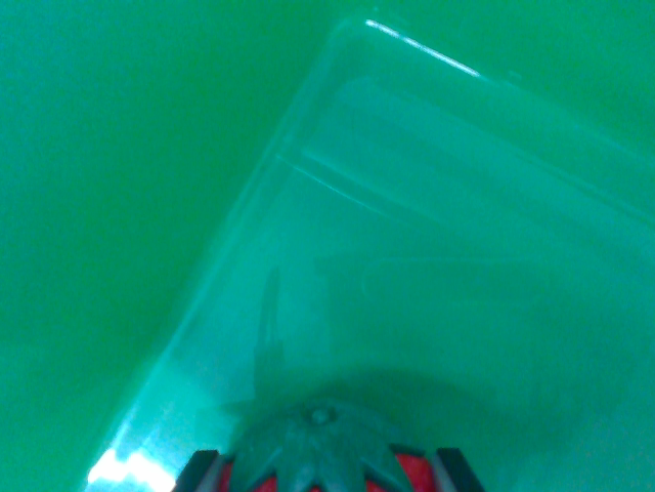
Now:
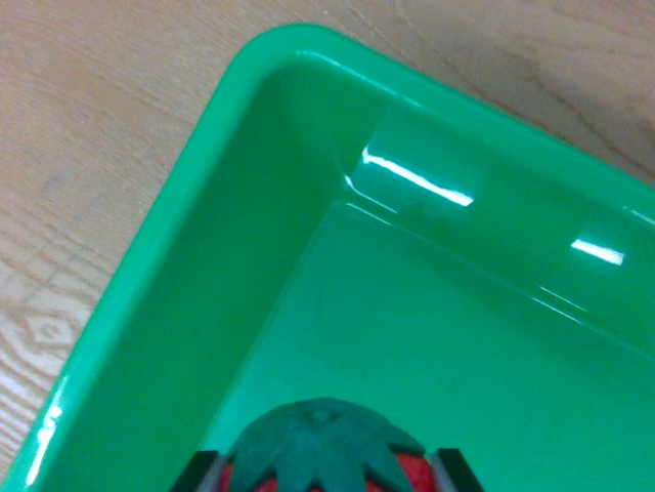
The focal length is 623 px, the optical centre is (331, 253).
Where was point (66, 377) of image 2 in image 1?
out of view
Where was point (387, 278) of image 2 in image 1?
[445, 172]
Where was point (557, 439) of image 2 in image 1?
out of view
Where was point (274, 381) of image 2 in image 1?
[220, 375]
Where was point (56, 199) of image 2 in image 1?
out of view
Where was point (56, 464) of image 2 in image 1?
out of view
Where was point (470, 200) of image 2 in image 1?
out of view
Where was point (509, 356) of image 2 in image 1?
out of view
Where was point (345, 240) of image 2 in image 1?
[362, 98]
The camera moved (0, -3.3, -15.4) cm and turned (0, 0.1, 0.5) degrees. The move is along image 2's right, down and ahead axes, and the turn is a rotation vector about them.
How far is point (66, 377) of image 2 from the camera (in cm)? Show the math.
In image 1: out of view, so can't triangulate
Depth by eye ≈ 19.3 cm
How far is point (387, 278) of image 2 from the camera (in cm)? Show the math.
In image 1: (445, 172)
Lens distortion: small
With the camera's turn undone = (445, 172) rotated by (0, -0.1, -0.5) degrees = (443, 171)
Shift in y = 171 - 278 = -107 px
Pixels from centre = 171 - 253 = -82 px
Depth = (focal length · move down - pixels from centre · move ahead) / shift = (623 · (-3.3) - (-82) · (-15.4)) / (-107) = (-2055.9 - 1262.8) / (-107) = -3318.7 / (-107) = 31.0 cm
